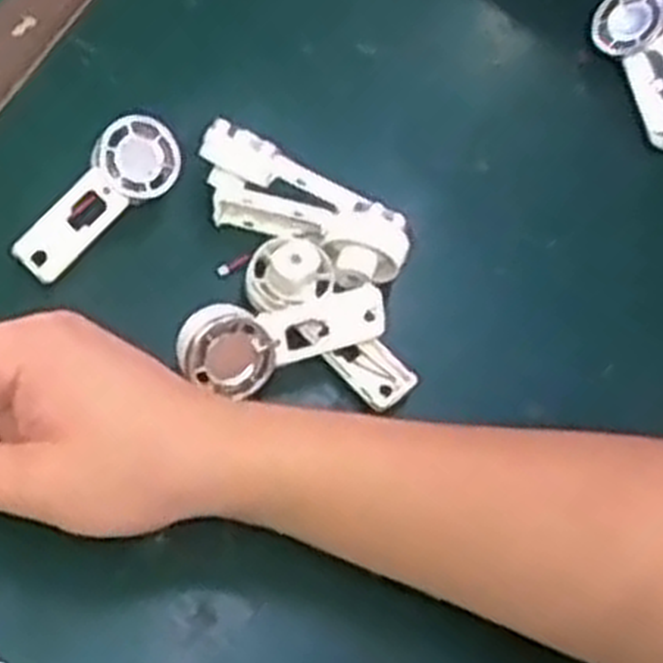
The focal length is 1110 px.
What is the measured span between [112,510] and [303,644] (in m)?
0.096

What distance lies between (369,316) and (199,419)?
0.119m

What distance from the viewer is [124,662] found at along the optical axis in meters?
0.425

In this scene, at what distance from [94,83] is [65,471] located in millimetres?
246

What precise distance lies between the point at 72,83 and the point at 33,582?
10.50 inches

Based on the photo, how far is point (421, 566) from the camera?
43.9 cm

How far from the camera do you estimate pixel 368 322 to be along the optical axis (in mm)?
505

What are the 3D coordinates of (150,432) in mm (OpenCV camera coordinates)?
(-68, 38, 409)

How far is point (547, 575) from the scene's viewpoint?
1.409 ft

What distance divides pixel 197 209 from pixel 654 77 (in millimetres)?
266

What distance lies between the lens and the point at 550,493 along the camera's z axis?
0.426 meters

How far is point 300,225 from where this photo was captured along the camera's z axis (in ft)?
1.709

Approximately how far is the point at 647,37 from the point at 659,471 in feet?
0.931

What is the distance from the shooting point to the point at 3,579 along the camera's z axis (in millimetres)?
432

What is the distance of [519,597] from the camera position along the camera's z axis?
436 mm

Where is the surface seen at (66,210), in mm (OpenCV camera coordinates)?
(-122, -56, 499)

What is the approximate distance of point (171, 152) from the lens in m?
0.521

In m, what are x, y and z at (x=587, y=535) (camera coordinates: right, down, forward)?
(0.092, 0.075, 0.424)
